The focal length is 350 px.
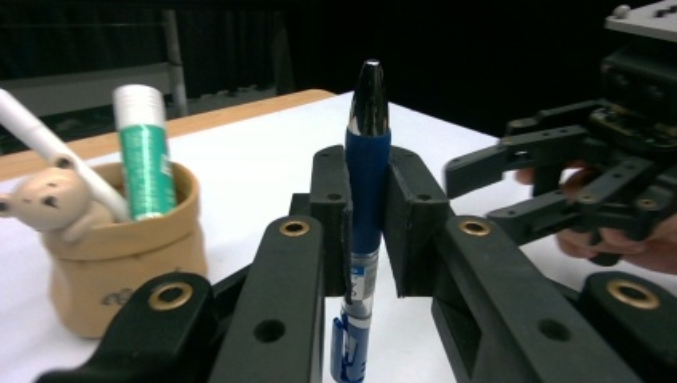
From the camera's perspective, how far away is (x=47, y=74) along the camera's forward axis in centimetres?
155.9

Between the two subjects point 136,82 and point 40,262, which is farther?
point 136,82

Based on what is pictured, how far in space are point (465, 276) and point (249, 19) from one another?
257.2 cm

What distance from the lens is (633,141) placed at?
18.4 cm

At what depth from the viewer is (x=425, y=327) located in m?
0.23

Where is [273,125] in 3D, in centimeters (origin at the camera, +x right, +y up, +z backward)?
(-9.0, 9.3, -48.3)

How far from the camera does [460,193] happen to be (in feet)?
0.69

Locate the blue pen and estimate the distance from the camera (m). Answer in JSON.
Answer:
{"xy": [368, 192], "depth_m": 0.100}

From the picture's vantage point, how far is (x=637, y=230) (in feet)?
0.53

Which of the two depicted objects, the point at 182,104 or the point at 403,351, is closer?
the point at 403,351

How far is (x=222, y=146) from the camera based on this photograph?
41.3cm

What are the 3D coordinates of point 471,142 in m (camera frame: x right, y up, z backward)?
(0.196, 0.072, -0.508)

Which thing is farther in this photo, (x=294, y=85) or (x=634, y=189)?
(x=294, y=85)

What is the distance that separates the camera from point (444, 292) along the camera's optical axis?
0.267ft

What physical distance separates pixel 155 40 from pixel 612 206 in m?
2.14

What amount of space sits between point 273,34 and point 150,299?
1.58 meters

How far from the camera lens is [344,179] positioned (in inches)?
3.53

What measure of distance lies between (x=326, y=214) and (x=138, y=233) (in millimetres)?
132
